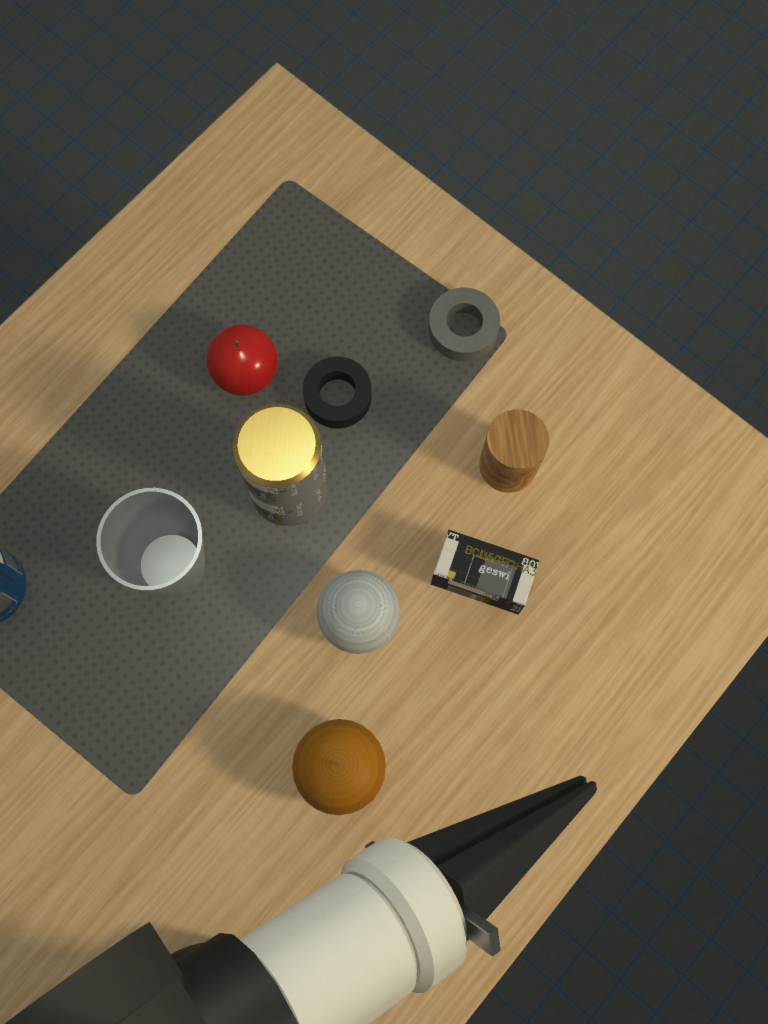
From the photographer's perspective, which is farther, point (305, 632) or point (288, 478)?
point (305, 632)

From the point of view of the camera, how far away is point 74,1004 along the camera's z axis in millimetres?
414

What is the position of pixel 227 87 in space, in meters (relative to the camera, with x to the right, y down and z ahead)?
(-0.250, -0.679, 1.743)

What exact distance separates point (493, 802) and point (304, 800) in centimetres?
15.0

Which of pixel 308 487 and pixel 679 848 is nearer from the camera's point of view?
pixel 308 487

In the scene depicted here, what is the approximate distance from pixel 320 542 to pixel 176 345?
0.22 m

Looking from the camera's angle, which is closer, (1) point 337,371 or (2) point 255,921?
(2) point 255,921

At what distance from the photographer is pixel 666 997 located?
1.39 meters

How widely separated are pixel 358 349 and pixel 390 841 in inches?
20.96

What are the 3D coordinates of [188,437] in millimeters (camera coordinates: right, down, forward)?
(-169, -64, 941)

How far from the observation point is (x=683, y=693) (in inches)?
34.91

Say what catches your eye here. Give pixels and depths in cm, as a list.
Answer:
- cylinder (513, 450): 86.8 cm
- ball (358, 611): 83.6 cm

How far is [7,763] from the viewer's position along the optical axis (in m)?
0.87

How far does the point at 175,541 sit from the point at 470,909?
18.94 inches

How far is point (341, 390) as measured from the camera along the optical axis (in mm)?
954

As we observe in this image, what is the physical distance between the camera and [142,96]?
173.7cm

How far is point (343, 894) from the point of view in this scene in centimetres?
50.0

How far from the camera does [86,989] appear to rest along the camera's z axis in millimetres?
418
